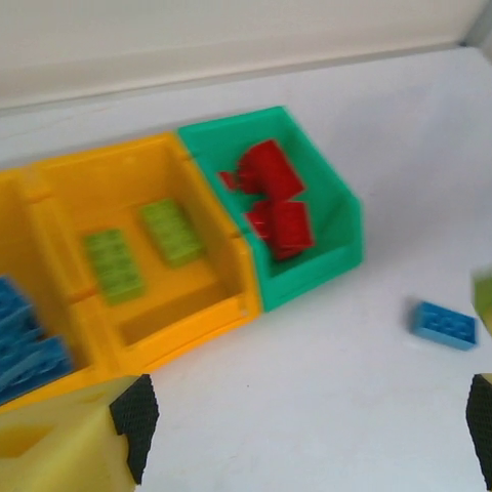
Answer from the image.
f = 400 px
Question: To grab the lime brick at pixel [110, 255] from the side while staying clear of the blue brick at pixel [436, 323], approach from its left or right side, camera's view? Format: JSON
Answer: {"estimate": "left"}

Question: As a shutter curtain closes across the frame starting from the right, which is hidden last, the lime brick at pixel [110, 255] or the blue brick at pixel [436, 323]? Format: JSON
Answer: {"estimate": "the lime brick"}

